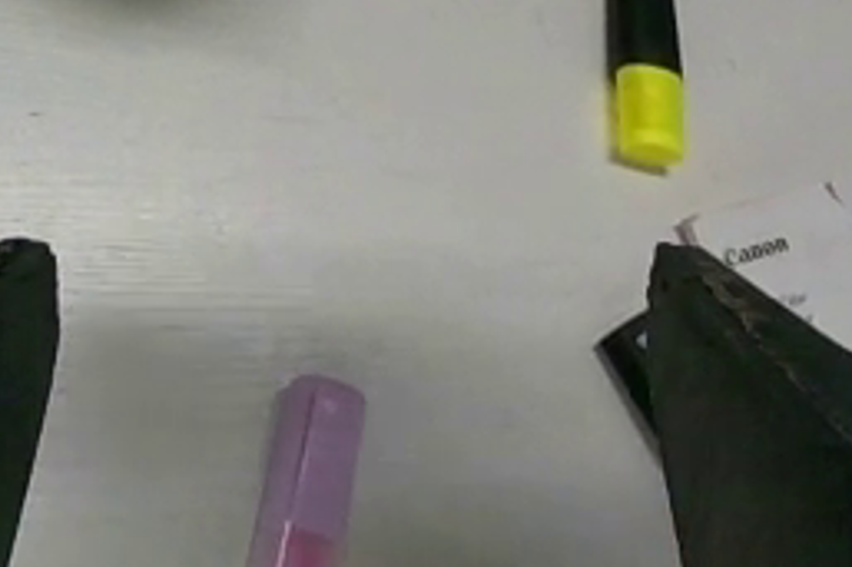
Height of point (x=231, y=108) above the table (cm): 0
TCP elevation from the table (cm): 22
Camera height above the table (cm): 35
